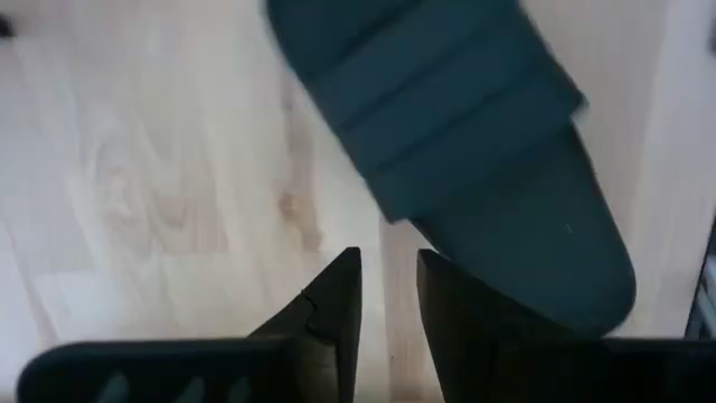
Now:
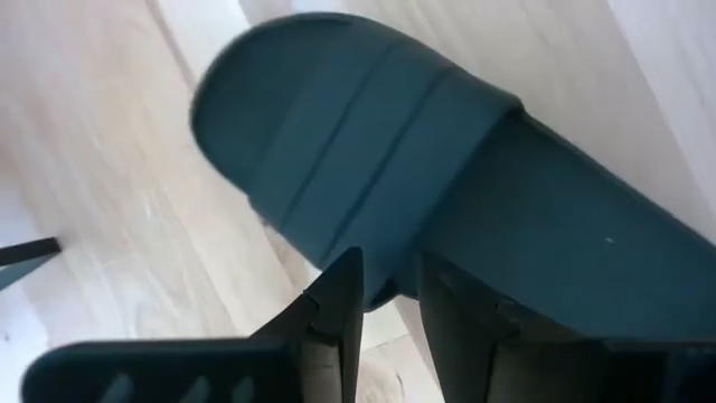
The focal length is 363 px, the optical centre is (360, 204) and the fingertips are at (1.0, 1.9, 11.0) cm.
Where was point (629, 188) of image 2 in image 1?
[600, 194]
